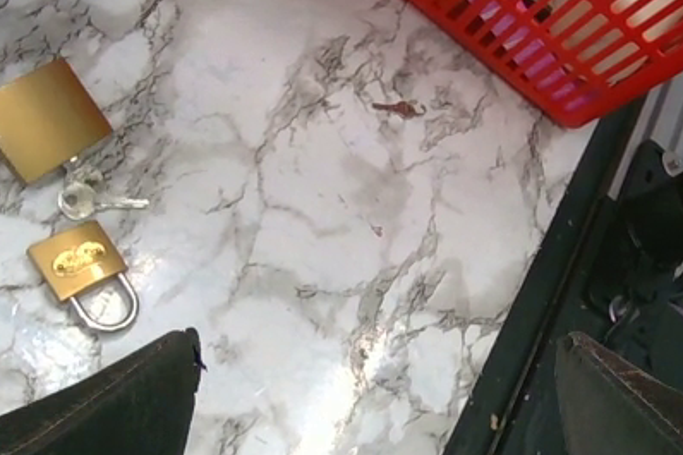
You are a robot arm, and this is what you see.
Q1. Looking at this wrist camera image, in which direction, left or right, would the key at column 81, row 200 have to be shifted to sit in line with the gripper?
A1. Right.

Q2. Looking at this photo, which direction (right or left) should the gripper shift to avoid the padlock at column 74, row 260?
A2. Right.

